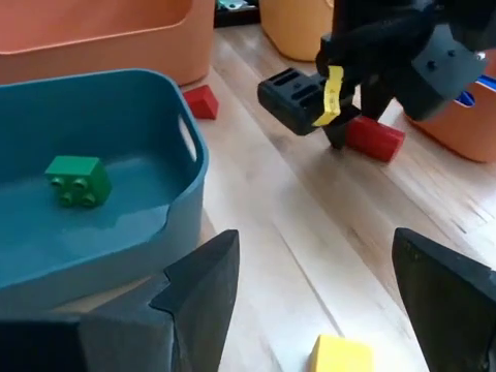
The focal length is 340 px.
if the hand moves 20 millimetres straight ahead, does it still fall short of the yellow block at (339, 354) yes
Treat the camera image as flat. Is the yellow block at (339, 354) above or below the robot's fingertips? In the camera image, the yellow block at (339, 354) is below the robot's fingertips.
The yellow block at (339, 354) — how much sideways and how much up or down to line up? The sideways and vertical offset from the gripper's axis to the yellow block at (339, 354) is 18 millimetres to the right and 84 millimetres down.
